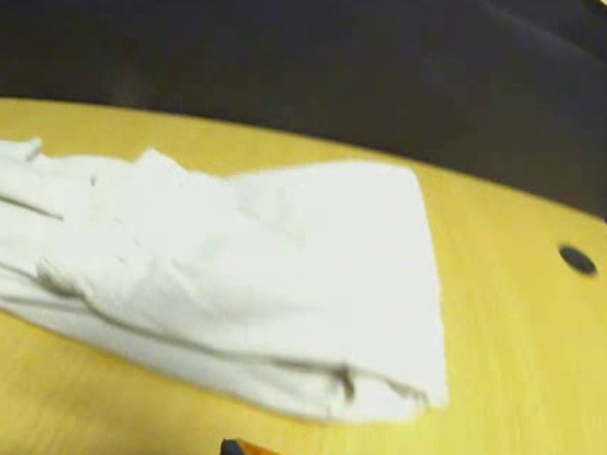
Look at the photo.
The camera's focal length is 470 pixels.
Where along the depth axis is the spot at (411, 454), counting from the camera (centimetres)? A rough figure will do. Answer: 25
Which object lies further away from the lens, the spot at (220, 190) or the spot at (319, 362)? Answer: spot at (220, 190)
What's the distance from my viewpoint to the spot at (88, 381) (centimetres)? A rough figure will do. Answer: 22
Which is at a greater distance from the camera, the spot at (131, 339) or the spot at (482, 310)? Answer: spot at (482, 310)
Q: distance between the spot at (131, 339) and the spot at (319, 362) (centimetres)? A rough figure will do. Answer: 11
